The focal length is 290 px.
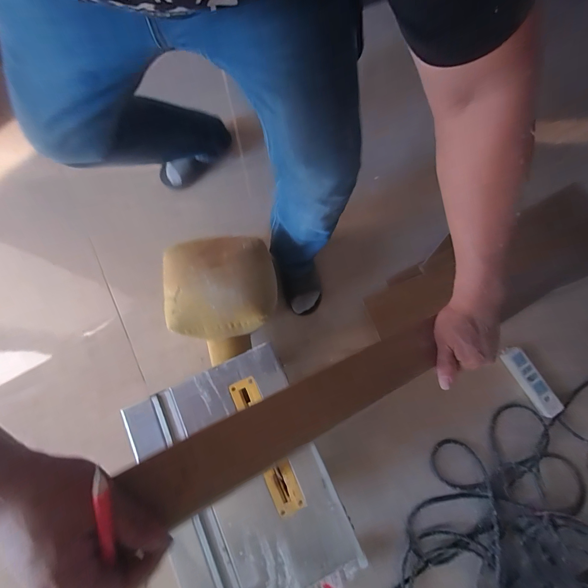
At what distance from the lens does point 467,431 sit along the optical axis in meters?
0.832

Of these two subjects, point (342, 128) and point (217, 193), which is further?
point (217, 193)

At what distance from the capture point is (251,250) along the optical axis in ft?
2.167

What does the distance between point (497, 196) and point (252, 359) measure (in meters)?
0.454

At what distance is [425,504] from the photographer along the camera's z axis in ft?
2.580

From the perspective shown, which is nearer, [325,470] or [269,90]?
[269,90]

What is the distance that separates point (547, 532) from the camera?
774 mm

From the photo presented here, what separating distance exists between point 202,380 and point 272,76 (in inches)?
19.80

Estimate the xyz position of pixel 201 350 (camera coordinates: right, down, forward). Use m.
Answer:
(-0.267, 0.163, 0.845)

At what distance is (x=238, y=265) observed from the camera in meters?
0.647

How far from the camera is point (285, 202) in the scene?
0.547m

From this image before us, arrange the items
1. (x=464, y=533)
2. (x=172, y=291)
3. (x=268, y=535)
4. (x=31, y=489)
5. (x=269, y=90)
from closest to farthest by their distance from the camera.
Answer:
(x=31, y=489)
(x=269, y=90)
(x=268, y=535)
(x=172, y=291)
(x=464, y=533)

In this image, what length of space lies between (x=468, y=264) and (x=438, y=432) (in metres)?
0.664

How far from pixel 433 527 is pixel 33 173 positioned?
168.2 centimetres

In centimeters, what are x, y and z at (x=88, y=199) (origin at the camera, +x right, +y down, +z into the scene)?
(-66.4, -30.4, 94.5)

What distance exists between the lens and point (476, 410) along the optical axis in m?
0.846

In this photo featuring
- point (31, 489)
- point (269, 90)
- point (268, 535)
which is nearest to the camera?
point (31, 489)

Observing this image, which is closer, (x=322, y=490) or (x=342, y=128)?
(x=342, y=128)

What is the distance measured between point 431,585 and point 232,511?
0.626 metres

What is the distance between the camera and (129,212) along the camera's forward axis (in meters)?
0.941

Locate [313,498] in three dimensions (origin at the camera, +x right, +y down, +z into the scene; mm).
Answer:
(34, 365, 523)

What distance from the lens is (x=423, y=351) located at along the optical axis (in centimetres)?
41.9

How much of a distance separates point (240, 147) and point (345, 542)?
994 millimetres
